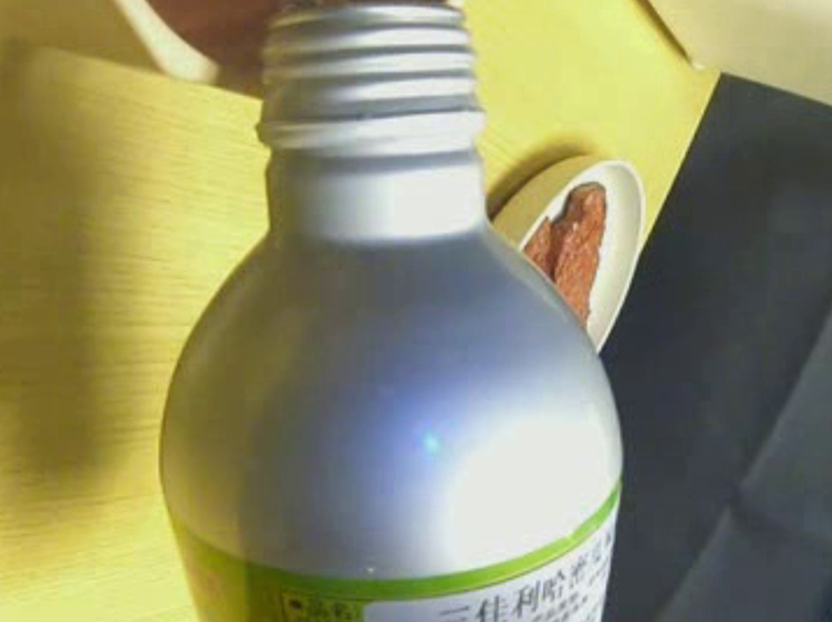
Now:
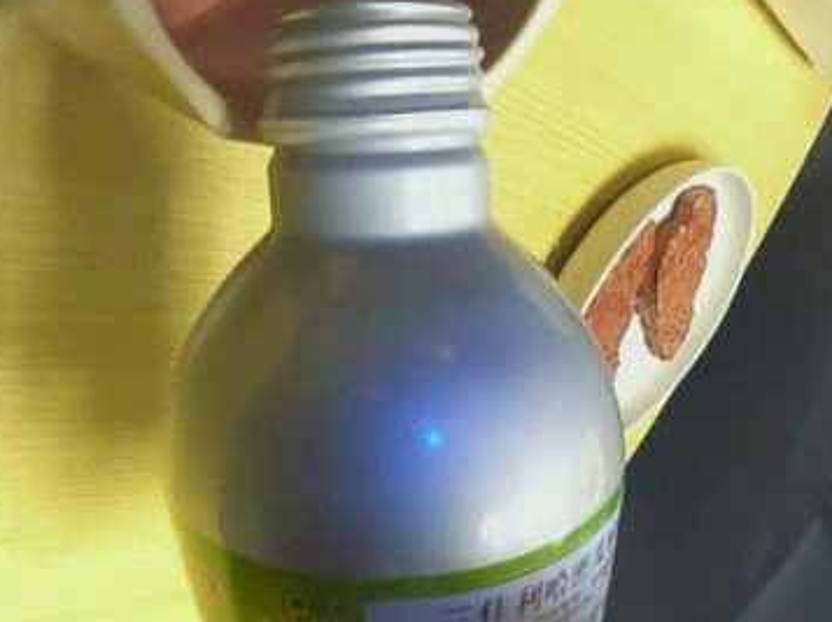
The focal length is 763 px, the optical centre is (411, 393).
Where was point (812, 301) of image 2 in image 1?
[701, 292]
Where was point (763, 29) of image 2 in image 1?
[644, 25]
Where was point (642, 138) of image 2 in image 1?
[532, 136]
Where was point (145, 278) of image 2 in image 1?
[67, 288]
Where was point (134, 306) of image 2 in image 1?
[58, 318]
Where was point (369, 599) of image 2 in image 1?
moved
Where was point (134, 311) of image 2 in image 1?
[59, 323]
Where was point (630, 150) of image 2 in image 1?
[522, 148]
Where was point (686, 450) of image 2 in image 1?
hidden
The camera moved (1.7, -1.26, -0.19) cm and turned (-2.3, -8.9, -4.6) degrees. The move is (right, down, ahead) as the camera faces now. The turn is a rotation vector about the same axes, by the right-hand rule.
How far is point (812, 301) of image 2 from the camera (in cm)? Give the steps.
In image 1: (701, 292)
Lens distortion: too large to triangulate
Depth by eye: about 58.9 cm
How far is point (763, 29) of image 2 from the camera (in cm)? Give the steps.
In image 1: (644, 25)
Lens distortion: too large to triangulate
Depth by eye: about 38.8 cm
